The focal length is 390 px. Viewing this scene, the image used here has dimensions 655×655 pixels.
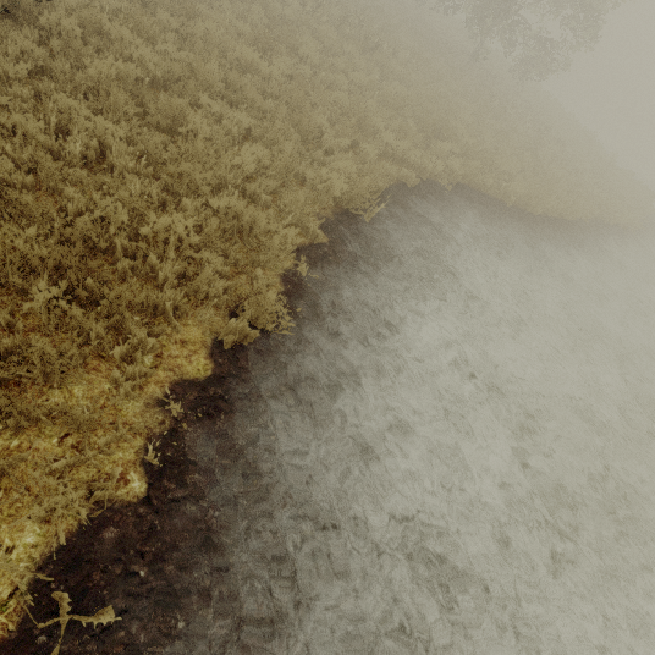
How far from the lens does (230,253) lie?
215 inches

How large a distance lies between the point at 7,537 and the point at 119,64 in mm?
6826

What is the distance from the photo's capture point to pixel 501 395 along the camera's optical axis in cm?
693

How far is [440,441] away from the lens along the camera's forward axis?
18.4 ft

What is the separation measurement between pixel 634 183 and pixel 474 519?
88.6 feet

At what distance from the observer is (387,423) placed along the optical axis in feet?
17.5

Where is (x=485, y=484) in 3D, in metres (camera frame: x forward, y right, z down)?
(5.56, 2.21, 2.20)

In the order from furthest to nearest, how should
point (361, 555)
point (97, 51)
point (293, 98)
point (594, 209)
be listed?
point (594, 209) > point (293, 98) > point (97, 51) > point (361, 555)

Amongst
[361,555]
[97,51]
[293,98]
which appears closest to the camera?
[361,555]

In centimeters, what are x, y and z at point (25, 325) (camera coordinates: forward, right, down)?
(377, -301, -2)

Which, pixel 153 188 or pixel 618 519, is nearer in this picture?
pixel 153 188

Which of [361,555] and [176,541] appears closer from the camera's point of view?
[176,541]

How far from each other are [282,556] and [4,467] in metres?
2.48

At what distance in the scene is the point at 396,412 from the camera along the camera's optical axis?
18.1 ft

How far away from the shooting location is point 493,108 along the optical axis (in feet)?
62.6

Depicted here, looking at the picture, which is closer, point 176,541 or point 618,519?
point 176,541

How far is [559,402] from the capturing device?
25.0 ft

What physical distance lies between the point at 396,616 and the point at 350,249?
5447 millimetres

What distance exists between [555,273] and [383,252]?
639 centimetres

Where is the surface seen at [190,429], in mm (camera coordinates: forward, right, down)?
(3952, -1417, 1048)

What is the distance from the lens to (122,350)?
3.89 m

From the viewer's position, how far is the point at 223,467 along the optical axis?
3913 mm

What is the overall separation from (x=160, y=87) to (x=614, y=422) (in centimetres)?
1110
